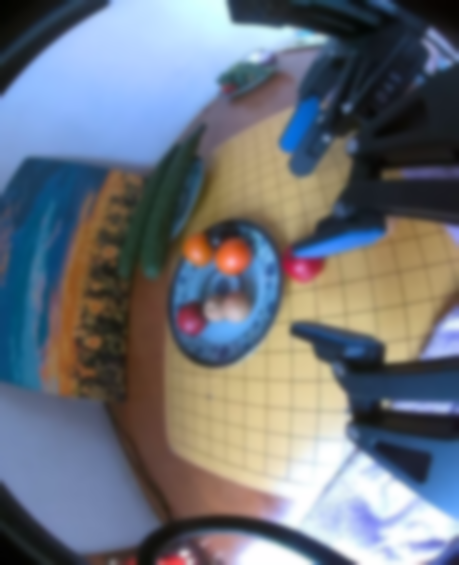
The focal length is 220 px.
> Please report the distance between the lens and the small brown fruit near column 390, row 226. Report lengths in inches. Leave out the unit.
4.6
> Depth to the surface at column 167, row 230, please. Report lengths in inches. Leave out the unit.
9.9
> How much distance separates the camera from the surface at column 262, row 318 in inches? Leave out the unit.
6.9
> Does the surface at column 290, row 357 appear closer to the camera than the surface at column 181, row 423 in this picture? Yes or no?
yes
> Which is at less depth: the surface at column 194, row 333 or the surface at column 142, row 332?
surface at column 194, row 333
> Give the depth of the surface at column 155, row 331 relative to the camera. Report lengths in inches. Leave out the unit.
11.4
